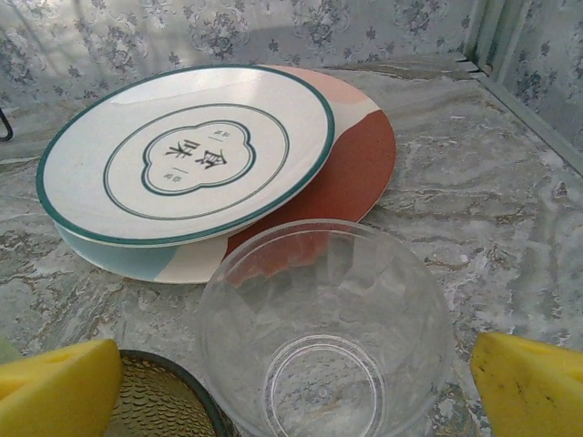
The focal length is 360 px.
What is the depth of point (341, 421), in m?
0.153
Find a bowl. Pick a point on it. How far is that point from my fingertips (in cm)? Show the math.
Where the fingertips would meet: pixel (296, 353), depth ≈ 9.3 cm
Bowl: pixel (326, 337), depth ≈ 18.0 cm
Forward = object depth − fingertip depth = 18.0 − 9.3 = 8.7 cm
Right of the fingertips ≈ 1.6 cm
Down from the fingertips ≈ 2.5 cm
Total distance = √(forward² + right² + down²) = √(8.7² + 1.6² + 2.5²) = 9.2 cm
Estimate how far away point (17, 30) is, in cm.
37.1
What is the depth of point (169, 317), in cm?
19.5
